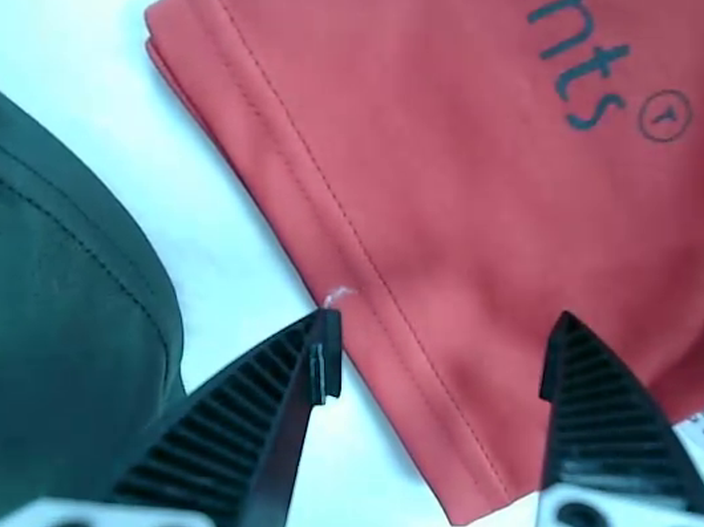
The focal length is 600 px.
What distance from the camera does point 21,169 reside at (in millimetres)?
133

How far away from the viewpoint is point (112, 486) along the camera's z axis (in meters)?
0.08

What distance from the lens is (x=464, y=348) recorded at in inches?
6.19

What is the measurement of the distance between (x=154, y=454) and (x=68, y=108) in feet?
0.30

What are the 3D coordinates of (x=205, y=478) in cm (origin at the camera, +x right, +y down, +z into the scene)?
(-2.1, 3.0, 8.7)

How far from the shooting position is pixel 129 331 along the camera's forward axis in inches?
5.47

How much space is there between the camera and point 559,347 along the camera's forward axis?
0.11m

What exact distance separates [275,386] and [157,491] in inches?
1.09

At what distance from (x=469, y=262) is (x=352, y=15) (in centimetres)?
6.5

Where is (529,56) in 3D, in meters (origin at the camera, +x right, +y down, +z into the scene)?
(0.039, -0.046, 0.133)

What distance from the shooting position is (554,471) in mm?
84

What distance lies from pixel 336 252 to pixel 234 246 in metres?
0.03

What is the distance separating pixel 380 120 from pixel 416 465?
92mm

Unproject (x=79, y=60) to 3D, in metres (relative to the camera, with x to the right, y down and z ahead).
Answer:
(-0.063, -0.047, 0.139)

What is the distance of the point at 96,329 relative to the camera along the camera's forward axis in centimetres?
13.5

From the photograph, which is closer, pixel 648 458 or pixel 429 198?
pixel 648 458

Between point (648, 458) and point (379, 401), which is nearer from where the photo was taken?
point (648, 458)

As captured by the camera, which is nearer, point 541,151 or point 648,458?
point 648,458

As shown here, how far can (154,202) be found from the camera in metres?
0.15

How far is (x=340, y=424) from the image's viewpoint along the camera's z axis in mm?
171

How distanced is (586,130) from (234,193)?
0.278ft
